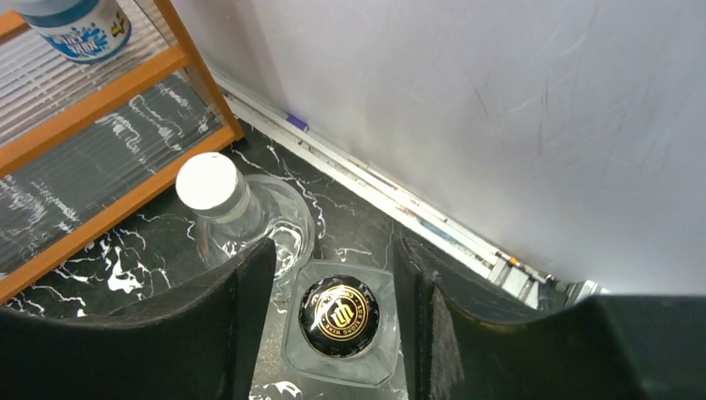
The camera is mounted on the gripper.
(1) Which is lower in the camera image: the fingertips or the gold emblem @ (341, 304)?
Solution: the gold emblem @ (341, 304)
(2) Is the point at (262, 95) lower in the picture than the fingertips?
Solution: no
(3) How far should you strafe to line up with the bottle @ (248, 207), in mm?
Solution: left 54 mm
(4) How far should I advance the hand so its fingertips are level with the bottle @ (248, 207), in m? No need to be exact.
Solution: around 0.05 m
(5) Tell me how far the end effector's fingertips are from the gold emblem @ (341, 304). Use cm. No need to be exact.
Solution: around 3 cm
